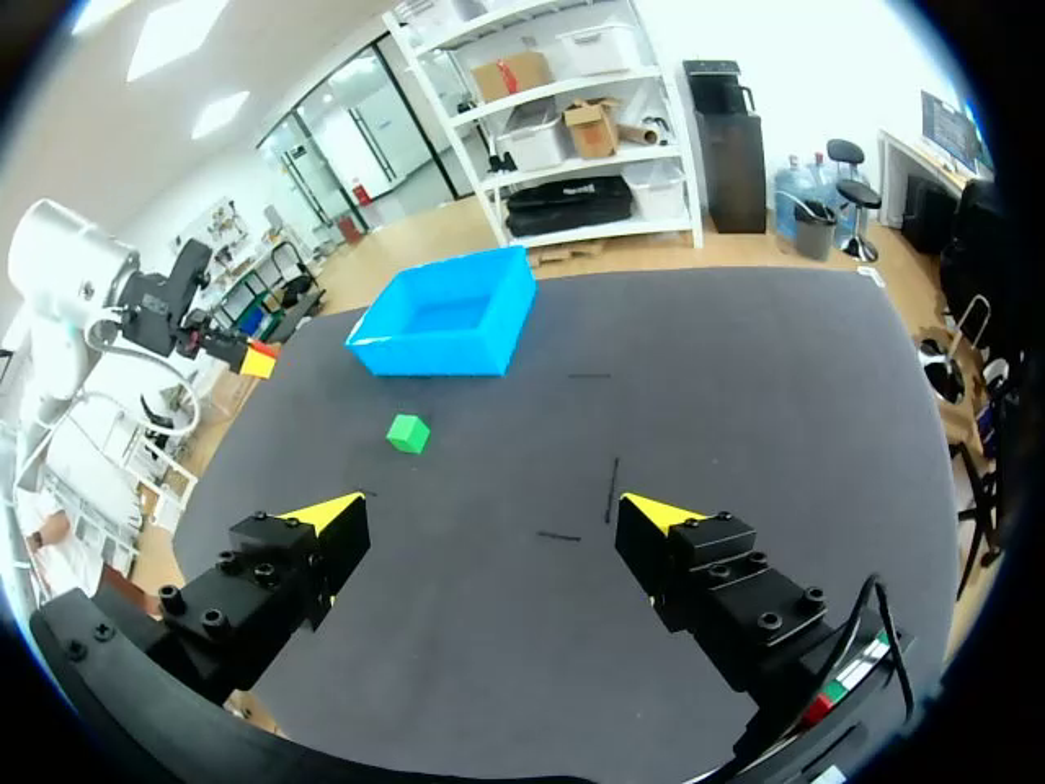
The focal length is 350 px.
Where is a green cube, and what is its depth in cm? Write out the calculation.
Position in the image: (405, 432)
Edge pixels: (390, 424), (427, 442)
Span in pixels = √((427 - 390)² + (442 - 424)²) = 41 px
Actual span ≈ 4.5 cm
Depth = focal length × actual span / span in pixels = 350 × 4.5 / 41 = 38.4 cm
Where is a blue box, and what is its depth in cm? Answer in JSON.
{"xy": [433, 353], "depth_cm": 39.4}
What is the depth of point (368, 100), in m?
2.635
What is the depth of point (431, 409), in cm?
40.2
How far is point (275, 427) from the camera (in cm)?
52.1
